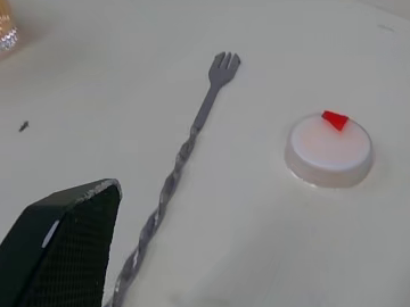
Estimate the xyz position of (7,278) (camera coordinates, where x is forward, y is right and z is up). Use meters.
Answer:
(0.062, -0.027, -0.017)

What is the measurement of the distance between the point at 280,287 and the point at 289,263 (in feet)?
0.03

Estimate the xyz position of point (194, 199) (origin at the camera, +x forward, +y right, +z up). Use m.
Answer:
(0.182, -0.004, -0.018)

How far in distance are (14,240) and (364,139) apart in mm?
160

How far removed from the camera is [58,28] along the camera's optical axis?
291mm

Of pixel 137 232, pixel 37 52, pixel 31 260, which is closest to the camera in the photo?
pixel 31 260

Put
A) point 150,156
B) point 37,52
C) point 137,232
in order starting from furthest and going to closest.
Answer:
point 37,52 → point 150,156 → point 137,232

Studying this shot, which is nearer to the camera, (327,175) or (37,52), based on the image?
(327,175)

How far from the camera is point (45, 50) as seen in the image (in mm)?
272

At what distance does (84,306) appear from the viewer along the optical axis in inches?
3.13

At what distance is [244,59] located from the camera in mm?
255

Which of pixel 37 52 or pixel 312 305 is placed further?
pixel 37 52

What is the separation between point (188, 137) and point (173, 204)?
1.62 inches

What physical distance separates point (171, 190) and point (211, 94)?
0.07m

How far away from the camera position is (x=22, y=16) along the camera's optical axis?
0.996 feet

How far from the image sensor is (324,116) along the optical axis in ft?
0.66

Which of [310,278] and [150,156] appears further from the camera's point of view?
[150,156]

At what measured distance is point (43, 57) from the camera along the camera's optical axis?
0.875ft

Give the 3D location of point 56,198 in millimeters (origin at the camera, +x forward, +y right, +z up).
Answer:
(84, -27, -8)

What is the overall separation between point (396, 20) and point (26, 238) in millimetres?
283

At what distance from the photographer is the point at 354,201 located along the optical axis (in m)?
0.18

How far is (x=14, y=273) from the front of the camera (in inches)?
2.49
